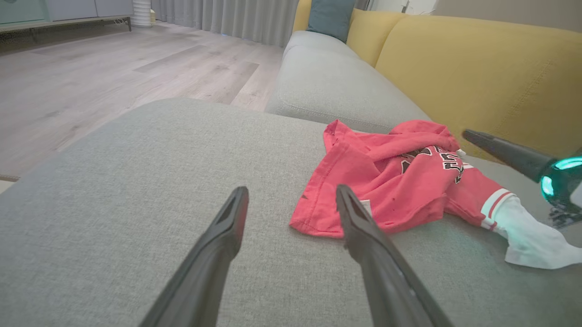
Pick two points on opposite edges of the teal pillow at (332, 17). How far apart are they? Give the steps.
Actual span: about 43.2 cm
Opposite edges: (310, 12), (349, 21)
Span in the image = sqrt((349 - 310)^2 + (21 - 12)^2) = 40 px
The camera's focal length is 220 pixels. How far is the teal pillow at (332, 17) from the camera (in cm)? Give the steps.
Depth = focal length * actual span / span in the image = 220 * 43.2 / 40 = 237.6 cm
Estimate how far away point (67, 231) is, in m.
0.181
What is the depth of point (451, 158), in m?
0.318
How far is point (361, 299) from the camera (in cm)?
18.2
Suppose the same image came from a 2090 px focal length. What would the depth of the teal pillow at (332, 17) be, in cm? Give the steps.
Depth = focal length * actual span / span in the image = 2090 * 43.2 / 40 = 2257.2 cm
